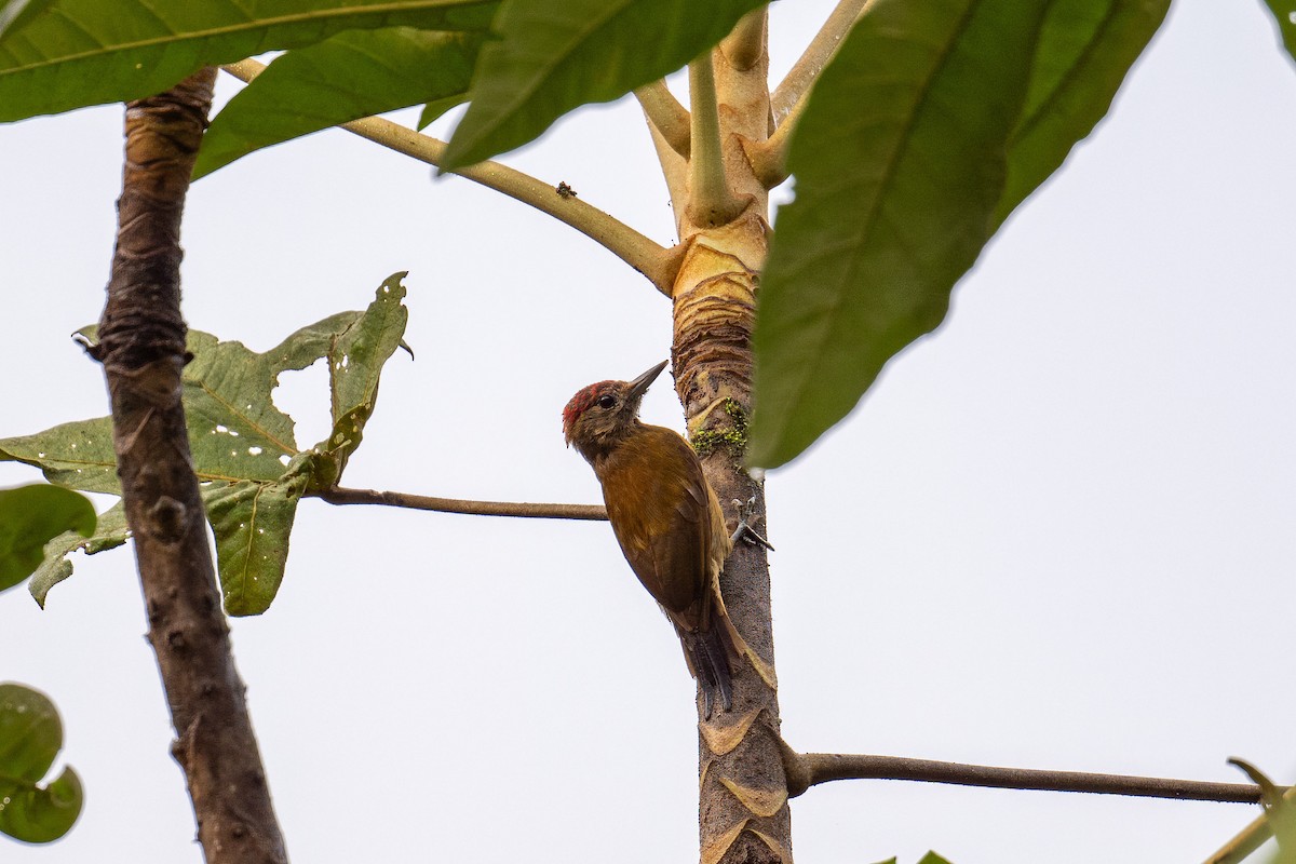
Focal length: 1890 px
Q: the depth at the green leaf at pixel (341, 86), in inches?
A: approx. 32.0 in
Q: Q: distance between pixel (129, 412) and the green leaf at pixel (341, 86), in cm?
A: approx. 16.5 cm
